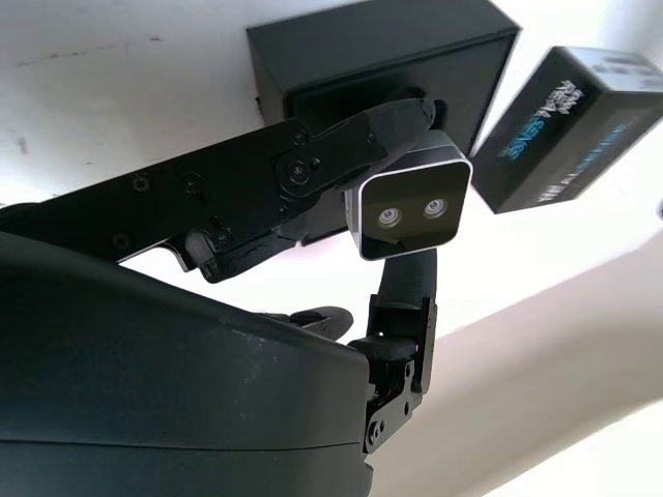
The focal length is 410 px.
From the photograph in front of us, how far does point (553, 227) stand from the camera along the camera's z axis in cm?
48.4

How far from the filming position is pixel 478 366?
1.041 metres

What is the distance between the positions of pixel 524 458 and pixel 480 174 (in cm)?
94.7

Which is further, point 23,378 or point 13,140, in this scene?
point 13,140

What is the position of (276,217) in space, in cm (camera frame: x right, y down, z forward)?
(-1.4, -0.7, 8.8)

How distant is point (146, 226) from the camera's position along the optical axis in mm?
75

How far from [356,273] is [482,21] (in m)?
0.232

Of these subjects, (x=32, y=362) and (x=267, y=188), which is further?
(x=267, y=188)

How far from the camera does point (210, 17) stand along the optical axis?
0.129 meters

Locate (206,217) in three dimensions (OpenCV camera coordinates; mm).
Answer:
(-26, -6, 80)

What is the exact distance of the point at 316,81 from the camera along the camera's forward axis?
0.122m

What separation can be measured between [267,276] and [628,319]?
45.55 inches

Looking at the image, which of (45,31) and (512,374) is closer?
(45,31)

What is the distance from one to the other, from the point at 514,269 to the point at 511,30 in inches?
19.31

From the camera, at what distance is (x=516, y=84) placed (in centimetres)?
22.4

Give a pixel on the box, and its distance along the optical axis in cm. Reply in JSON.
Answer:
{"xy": [384, 62], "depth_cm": 12.7}

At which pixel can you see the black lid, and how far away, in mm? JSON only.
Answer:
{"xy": [383, 41], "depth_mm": 132}

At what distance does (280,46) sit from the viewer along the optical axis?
13.0 centimetres

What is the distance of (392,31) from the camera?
135 mm
